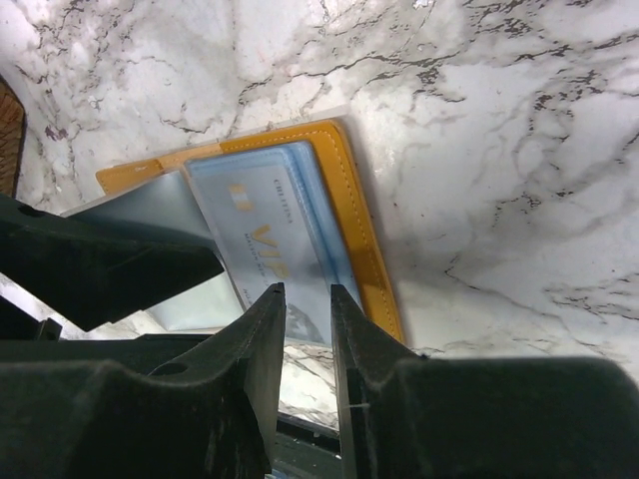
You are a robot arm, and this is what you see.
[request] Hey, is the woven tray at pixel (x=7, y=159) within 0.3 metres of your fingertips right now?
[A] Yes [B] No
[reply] A
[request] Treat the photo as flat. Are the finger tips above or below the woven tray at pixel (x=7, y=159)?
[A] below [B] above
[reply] A
